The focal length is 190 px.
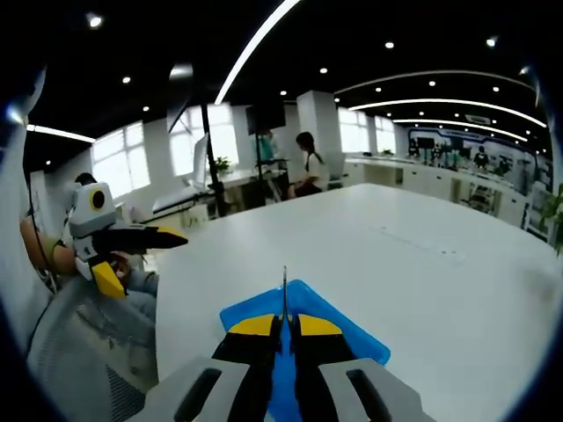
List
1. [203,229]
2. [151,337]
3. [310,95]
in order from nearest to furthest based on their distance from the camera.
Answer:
[151,337] → [203,229] → [310,95]

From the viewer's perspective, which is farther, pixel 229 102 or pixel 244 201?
pixel 229 102

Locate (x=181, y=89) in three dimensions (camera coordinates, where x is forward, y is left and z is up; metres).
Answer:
(0.529, 0.426, 0.564)

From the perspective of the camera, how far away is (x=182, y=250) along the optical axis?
1.608ft

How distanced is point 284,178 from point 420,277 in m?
2.539

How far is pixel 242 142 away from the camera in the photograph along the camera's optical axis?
394.4 centimetres

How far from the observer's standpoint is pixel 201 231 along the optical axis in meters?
0.614

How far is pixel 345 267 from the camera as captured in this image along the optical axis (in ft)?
1.155

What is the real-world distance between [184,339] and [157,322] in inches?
2.97

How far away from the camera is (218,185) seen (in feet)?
2.884

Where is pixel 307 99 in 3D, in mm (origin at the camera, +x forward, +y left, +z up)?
(3372, -510, 2733)

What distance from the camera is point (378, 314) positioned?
229mm

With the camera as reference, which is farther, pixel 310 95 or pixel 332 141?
pixel 332 141

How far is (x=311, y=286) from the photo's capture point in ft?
1.033

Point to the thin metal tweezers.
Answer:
[285,298]

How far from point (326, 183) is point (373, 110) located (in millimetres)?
4690

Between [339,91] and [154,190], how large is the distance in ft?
15.646

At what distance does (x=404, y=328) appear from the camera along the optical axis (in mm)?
191
